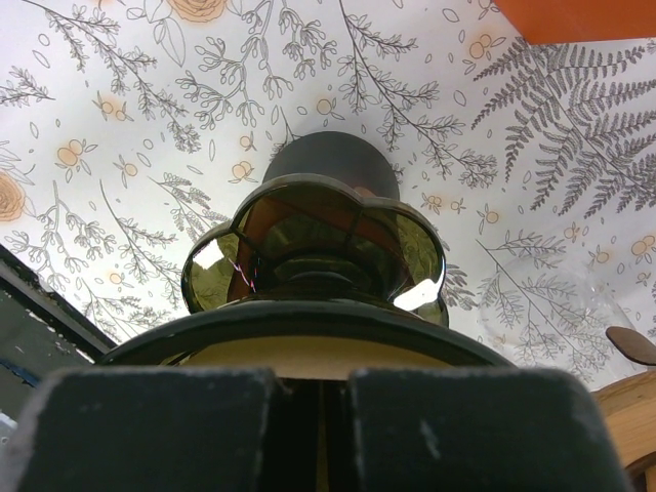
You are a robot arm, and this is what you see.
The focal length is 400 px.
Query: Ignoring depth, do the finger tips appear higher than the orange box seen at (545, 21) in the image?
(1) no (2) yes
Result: (1) no
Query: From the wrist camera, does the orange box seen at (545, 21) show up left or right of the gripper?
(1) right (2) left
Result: (1) right
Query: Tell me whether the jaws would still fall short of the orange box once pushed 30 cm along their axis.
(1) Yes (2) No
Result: (2) No
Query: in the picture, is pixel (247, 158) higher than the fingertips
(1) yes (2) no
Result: (1) yes
